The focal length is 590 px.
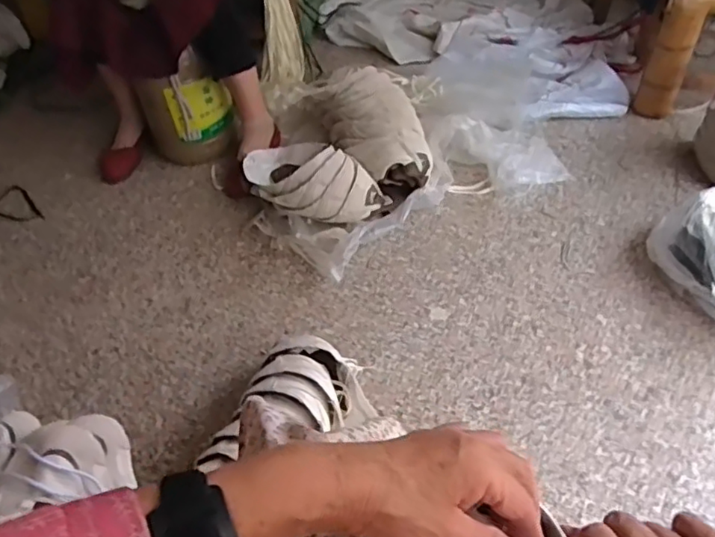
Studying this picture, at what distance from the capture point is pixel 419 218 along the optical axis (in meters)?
1.206

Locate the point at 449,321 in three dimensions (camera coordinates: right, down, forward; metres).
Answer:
(0.161, 0.092, 1.027)

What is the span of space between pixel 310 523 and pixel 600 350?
80.5 centimetres

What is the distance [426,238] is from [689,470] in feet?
1.935

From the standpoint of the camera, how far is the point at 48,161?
1.353 meters

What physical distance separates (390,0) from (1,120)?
1.190m

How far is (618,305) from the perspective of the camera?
1.032 m

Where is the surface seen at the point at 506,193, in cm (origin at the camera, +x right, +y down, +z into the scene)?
(31.9, -16.0, 124.7)

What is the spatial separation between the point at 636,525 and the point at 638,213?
1.026m

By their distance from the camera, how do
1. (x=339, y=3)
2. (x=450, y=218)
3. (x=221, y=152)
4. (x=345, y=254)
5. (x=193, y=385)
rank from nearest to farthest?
(x=193, y=385) < (x=345, y=254) < (x=450, y=218) < (x=221, y=152) < (x=339, y=3)

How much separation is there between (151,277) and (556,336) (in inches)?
29.07

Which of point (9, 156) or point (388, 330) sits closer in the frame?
point (388, 330)

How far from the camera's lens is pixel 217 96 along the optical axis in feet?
4.125

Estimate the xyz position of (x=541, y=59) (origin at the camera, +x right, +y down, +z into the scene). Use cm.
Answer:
(48.5, -55.1, 154.1)

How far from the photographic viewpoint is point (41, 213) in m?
1.219

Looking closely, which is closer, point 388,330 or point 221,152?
point 388,330

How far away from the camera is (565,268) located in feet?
3.590

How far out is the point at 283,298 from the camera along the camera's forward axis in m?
1.067

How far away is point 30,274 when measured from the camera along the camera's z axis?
109.7 cm

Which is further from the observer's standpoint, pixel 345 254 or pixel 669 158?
pixel 669 158

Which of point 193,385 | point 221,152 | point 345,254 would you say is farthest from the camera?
point 221,152

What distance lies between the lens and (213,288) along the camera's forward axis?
3.577 feet

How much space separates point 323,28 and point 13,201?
965 mm
